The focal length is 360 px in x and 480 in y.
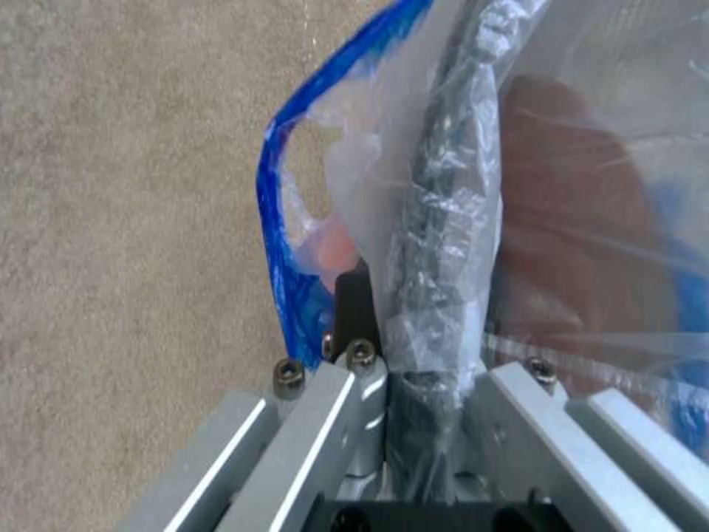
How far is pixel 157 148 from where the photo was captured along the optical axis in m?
0.371

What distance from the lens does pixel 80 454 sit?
32.8 centimetres

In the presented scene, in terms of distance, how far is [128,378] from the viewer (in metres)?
0.345

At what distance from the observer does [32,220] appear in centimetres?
33.2

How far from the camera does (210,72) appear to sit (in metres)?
0.394

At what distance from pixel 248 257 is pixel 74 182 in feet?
0.562

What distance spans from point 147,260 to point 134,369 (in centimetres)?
8.1

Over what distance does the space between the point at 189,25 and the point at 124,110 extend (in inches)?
3.88

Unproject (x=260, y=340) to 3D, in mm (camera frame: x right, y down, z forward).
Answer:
(-100, 63, 386)

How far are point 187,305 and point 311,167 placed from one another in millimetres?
175

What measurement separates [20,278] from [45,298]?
0.024 m

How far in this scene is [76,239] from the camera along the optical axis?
34.2 cm

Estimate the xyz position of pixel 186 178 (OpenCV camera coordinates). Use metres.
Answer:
(-0.176, -0.066, 0.377)

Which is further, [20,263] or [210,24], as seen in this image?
[210,24]

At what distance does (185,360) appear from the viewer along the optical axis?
1.187ft

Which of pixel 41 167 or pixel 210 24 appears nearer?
pixel 41 167

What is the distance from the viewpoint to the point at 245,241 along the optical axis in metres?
0.390

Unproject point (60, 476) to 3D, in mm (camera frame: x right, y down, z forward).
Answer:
(-265, 145, 322)

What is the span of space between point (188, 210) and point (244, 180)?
0.203ft

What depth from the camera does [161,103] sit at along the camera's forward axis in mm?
375
